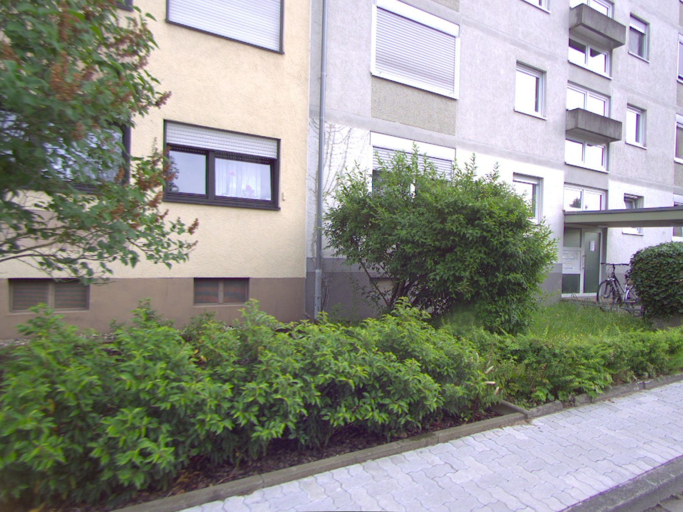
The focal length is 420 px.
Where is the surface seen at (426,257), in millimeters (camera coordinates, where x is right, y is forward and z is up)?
(1115, 5486, -19)

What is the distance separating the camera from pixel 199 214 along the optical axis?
7.02 metres

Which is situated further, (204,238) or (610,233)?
(610,233)

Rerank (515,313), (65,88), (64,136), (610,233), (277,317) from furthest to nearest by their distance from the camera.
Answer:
1. (610,233)
2. (277,317)
3. (515,313)
4. (64,136)
5. (65,88)

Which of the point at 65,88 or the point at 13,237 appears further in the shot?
the point at 13,237

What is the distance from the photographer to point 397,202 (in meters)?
6.05

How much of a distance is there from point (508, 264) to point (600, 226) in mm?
9804

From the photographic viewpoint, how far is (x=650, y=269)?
23.3 feet

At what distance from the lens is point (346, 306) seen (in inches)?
329

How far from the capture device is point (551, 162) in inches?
454

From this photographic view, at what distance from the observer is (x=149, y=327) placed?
4.82m

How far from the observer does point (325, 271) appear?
8181 mm

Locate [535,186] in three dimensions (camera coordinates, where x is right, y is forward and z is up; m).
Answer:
(5.31, 11.41, 1.82)

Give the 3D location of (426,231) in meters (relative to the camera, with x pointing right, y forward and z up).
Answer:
(1.10, 5.39, 0.30)

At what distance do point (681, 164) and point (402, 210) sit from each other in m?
15.2

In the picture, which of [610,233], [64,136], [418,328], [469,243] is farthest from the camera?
[610,233]

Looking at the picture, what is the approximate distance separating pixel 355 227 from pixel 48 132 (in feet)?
15.4

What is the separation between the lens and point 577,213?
11325 mm

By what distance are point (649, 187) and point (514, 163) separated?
6.98m

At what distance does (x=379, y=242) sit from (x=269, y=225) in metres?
2.51

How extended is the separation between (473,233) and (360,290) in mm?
3774

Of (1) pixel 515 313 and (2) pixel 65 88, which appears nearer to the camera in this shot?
(2) pixel 65 88

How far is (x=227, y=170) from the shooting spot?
7502 mm
